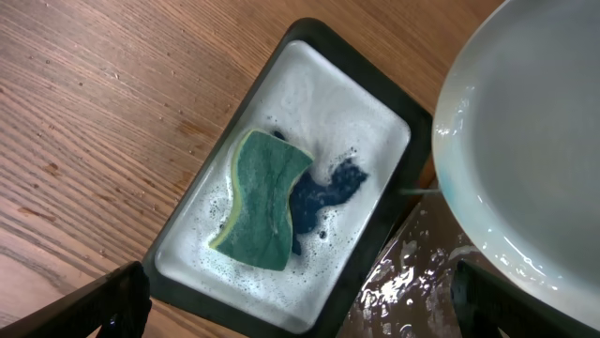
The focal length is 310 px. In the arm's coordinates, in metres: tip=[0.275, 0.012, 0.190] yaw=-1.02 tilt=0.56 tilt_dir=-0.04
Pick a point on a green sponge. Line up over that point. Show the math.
Green sponge: pixel (269, 163)
Going straight down, the gripper lands at: (232, 207)
Gap right in the image ≈ 0.032 m
Gap up in the image ≈ 0.038 m
Image right, in the arm's axes = (cos(yaw), sin(yaw)) = (cos(-1.02), sin(-1.02)) = (0.523, -0.852)
Image up, in the arm's axes = (-sin(yaw), cos(yaw)) = (0.852, 0.523)
Move = gap right * image right + gap up * image up = 0.032 * (0.523, -0.852) + 0.038 * (0.852, 0.523) = (0.049, -0.007) m
New position = tip + move = (0.275, 0.012) + (0.049, -0.007) = (0.324, 0.005) m
Distance to move = sqrt(0.049^2 + (-0.007)^2) = 0.049 m
Lined up to begin with (within 0.02 m)? 0.049 >= 0.02, so no
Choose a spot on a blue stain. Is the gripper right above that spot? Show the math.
Blue stain: pixel (313, 196)
Going straight down, the gripper lands at: (232, 207)
Gap right in the image ≈ 0.085 m
Gap up in the image ≈ 0.005 m
Image right, in the arm's axes = (cos(yaw), sin(yaw)) = (cos(-1.02), sin(-1.02)) = (0.523, -0.852)
Image up, in the arm's axes = (-sin(yaw), cos(yaw)) = (0.852, 0.523)
Move = gap right * image right + gap up * image up = 0.085 * (0.523, -0.852) + 0.005 * (0.852, 0.523) = (0.049, -0.070) m
New position = tip + move = (0.275, 0.012) + (0.049, -0.070) = (0.324, -0.058) m
Distance to move = sqrt(0.049^2 + (-0.070)^2) = 0.085 m
Lined up (within 0.02 m)? 0.085 >= 0.02, so no
